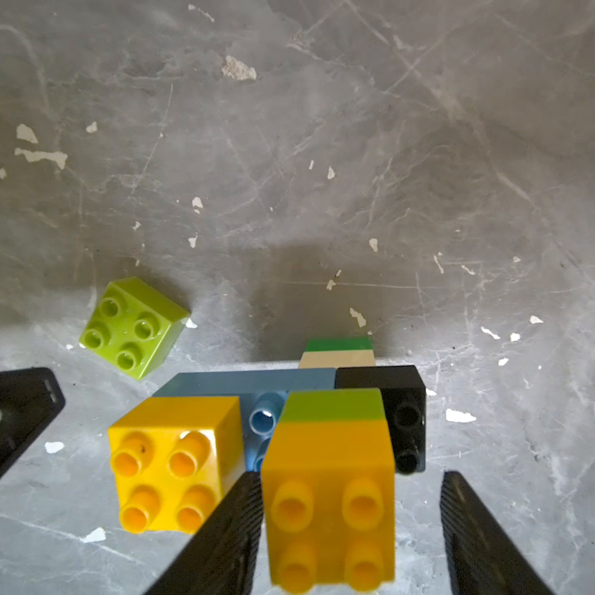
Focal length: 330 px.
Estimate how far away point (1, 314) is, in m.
0.169
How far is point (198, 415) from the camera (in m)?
0.101
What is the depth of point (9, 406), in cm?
9.6
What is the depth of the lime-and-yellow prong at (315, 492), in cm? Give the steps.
Actual size ≈ 3.1 cm
Opposite edges: (263, 494), (394, 489)
Apparent size = √((394 - 263)² + (494 - 489)²) = 131 px
Depth = focal length × actual size / apparent size = 330 × 3.1 / 131 = 7.8 cm
